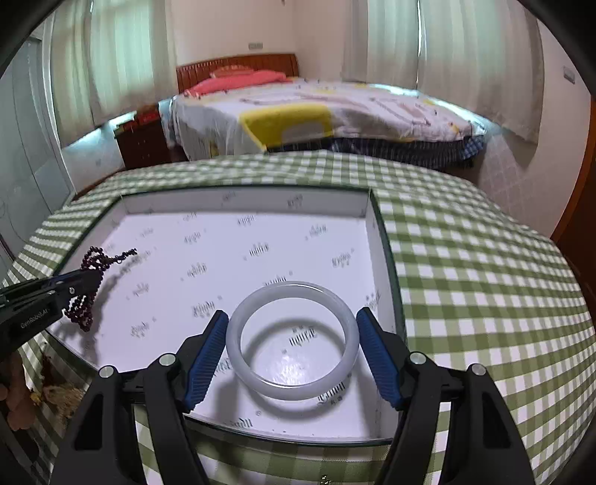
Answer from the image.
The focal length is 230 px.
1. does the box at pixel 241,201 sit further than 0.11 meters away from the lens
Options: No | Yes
Yes
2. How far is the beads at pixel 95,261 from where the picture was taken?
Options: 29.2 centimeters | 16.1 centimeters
16.1 centimeters
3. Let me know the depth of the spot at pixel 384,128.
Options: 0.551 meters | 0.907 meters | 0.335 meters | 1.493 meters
0.551 meters
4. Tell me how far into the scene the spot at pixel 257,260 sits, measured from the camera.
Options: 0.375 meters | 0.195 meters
0.195 meters
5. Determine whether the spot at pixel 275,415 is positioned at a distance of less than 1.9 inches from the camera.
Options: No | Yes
No
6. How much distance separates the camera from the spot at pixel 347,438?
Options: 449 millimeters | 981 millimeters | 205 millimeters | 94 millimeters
94 millimeters
